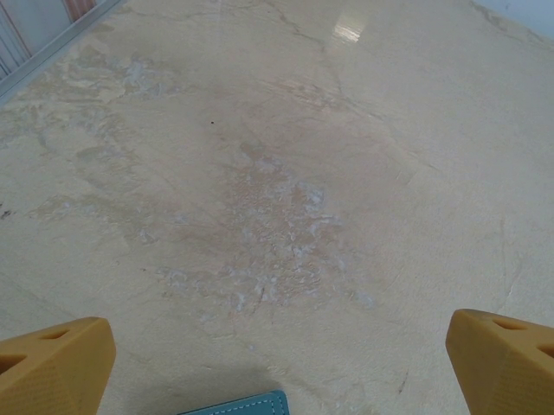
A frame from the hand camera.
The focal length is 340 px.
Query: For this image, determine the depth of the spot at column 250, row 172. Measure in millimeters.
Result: 243 millimeters.
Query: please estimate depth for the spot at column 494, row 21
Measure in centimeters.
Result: 40 centimeters.
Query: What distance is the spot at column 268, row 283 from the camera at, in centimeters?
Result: 21 centimeters.
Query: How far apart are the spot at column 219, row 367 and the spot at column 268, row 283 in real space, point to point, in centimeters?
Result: 6 centimeters.
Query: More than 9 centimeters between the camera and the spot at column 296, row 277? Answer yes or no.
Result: Yes.
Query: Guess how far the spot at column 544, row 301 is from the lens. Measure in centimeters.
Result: 25 centimeters.
